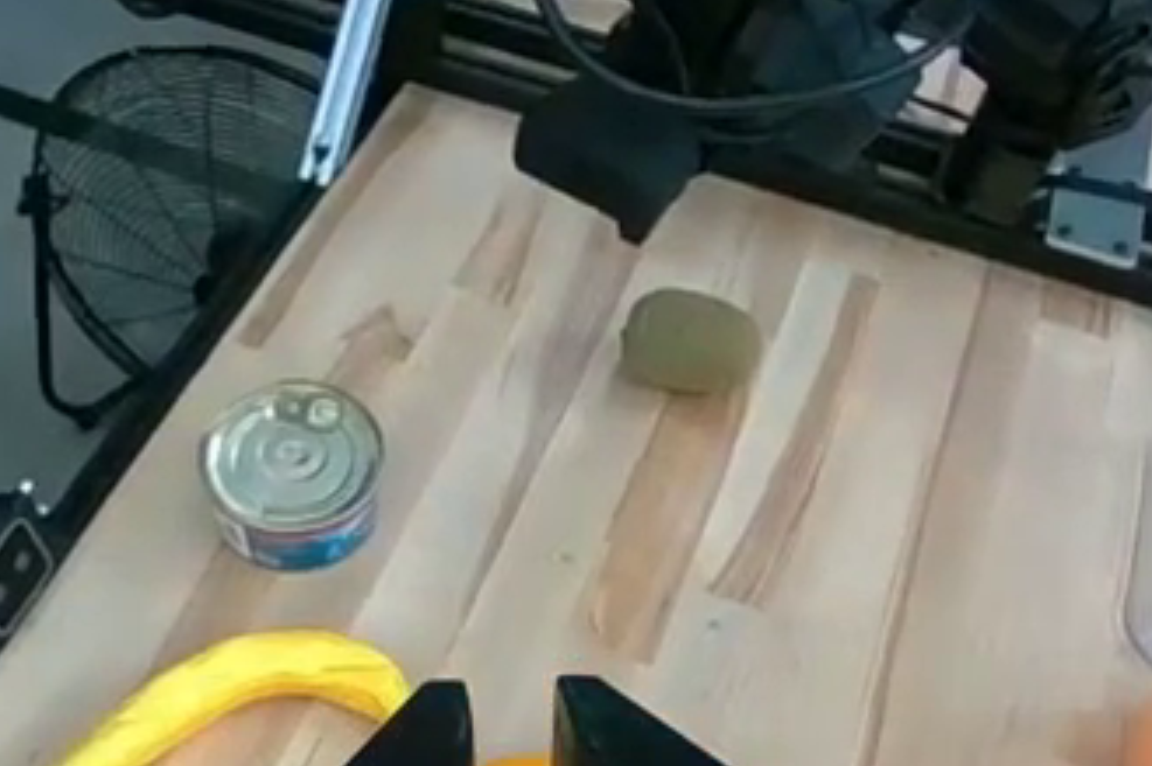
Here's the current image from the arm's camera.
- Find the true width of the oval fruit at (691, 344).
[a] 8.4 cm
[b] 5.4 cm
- b
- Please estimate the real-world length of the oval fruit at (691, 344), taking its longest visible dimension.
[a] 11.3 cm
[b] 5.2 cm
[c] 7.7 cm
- c
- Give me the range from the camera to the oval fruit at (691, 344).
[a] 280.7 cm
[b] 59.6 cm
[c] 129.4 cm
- b
